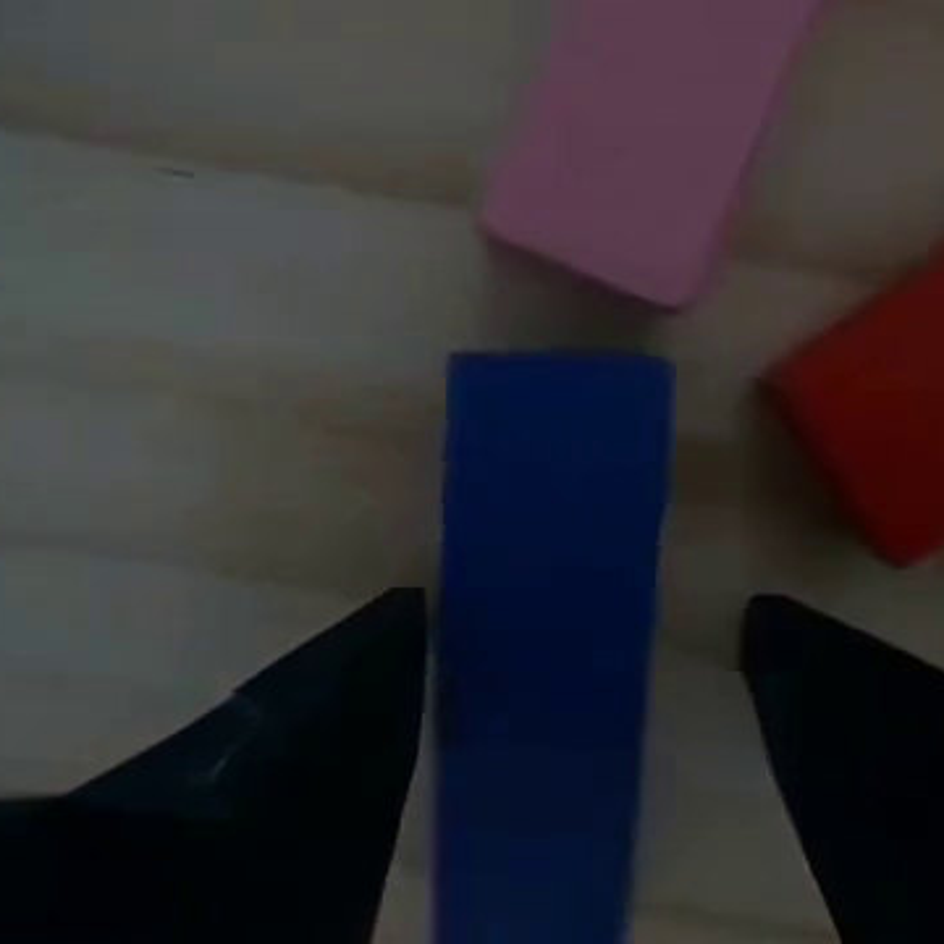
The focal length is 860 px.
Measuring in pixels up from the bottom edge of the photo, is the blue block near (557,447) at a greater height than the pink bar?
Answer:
no
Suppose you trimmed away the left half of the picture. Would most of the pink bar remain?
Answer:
yes
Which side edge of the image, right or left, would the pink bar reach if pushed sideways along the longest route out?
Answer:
left
